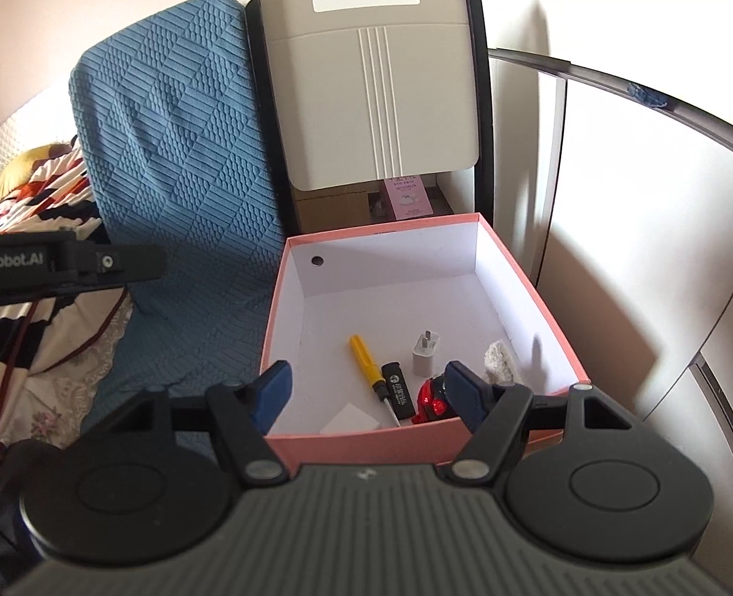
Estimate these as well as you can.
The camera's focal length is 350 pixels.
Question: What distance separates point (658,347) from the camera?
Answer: 33.5 centimetres.

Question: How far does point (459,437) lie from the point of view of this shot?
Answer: 28.2 centimetres.

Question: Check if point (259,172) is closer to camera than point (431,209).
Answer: Yes.

